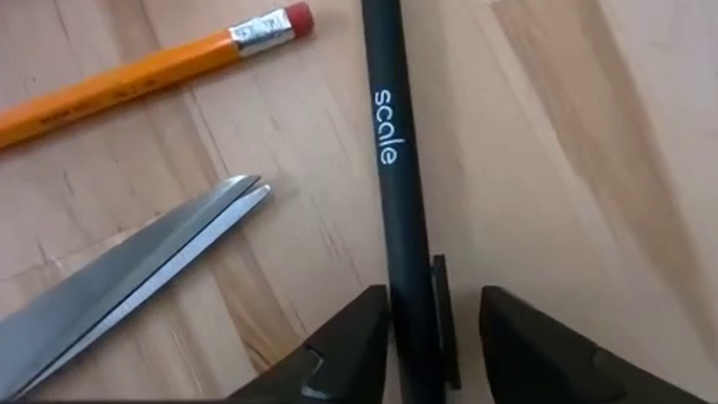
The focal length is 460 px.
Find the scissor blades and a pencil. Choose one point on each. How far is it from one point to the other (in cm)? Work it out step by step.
Scissor blades: at (110, 284), depth: about 9.9 cm
Pencil: at (127, 76), depth: about 10.2 cm
Offset across the image: about 4.6 cm
Depth offset = 10.2 - 9.9 = 0.3 cm
Straight-line distance = sqrt(offset across the image^2 + depth offset^2) = sqrt(4.6^2 + 0.3^2) = 4.6 cm
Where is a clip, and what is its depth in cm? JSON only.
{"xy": [444, 324], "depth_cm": 10.4}
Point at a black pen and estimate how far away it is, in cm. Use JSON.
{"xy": [396, 184], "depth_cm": 10.2}
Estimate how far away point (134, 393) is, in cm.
9.8
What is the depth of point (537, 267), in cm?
11.0
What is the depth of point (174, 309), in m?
0.101
